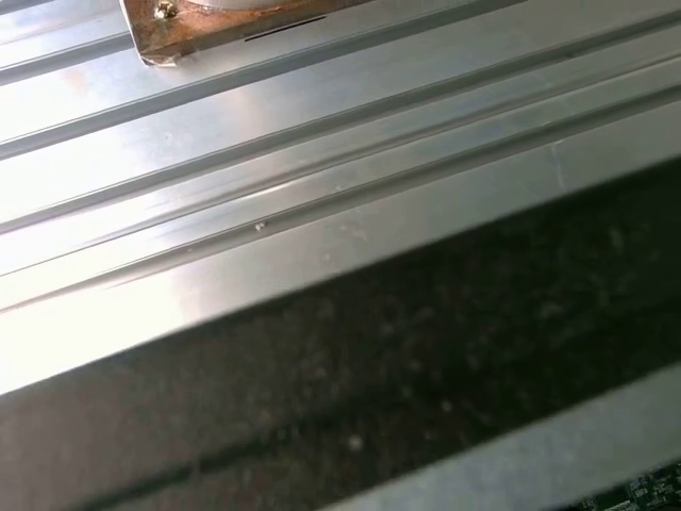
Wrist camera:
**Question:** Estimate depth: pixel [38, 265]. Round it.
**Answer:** Approx. 20 centimetres

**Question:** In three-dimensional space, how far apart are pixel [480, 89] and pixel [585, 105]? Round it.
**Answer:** Approx. 6 centimetres

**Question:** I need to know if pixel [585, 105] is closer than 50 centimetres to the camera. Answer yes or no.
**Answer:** Yes

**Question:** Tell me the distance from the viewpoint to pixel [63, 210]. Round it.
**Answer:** Approx. 20 centimetres

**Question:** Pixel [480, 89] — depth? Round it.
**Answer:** Approx. 22 centimetres

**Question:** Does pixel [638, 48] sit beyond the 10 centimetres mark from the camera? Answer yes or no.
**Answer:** Yes

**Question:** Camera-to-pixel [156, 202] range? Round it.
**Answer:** Approx. 21 centimetres

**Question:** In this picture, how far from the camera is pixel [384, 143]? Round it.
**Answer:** Approx. 21 centimetres

